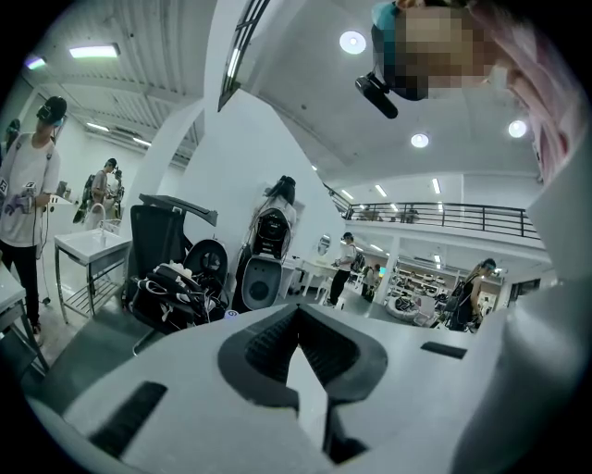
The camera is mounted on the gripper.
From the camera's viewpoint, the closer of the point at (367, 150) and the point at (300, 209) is the point at (300, 209).
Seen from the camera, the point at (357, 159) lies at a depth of 18 ft.
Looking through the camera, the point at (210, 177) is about 7 ft away.
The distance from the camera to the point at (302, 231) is 10 ft.
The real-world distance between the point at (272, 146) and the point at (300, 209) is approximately 5 ft.
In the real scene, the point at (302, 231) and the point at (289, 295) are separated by 4 ft, point to point.
